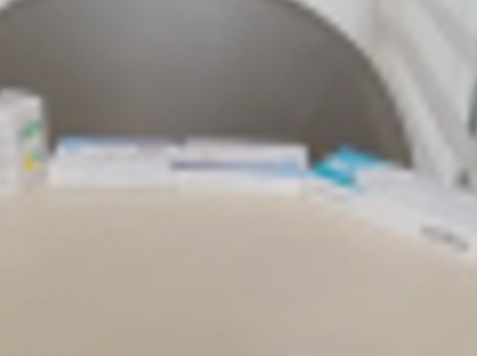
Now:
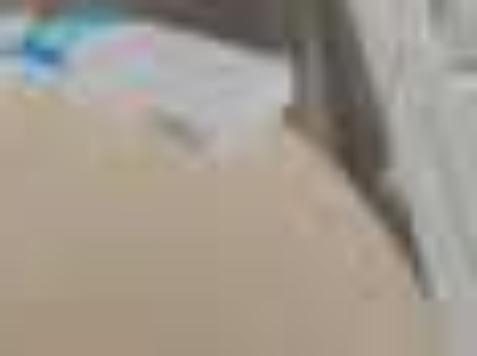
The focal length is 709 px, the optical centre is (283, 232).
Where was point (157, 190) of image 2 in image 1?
[441, 272]
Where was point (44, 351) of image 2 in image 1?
[410, 352]
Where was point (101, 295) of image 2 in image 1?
[432, 325]
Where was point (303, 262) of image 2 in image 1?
out of view
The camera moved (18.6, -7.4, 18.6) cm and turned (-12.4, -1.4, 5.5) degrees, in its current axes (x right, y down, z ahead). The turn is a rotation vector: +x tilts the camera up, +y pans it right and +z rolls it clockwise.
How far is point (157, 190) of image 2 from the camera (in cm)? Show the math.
In image 1: (441, 272)
Lens distortion: small
Corrected for the turn = (441, 272) rotated by (12.4, 1.4, -5.5) degrees = (457, 101)
Disparity in x = 457 - 157 = 300 px
Pixels from centre = 457 - 283 = 174 px
Depth = (focal length * move right - pixels from centre * move ahead) / disparity = (709 * 18.6 - 174 * 18.6) / 300 = (13187.4 - 3236.4) / 300 = 9951 / 300 = 33.2 cm
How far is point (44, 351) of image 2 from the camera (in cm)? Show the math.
In image 1: (410, 352)
Lens distortion: too large to triangulate
Depth by eye: about 25.9 cm
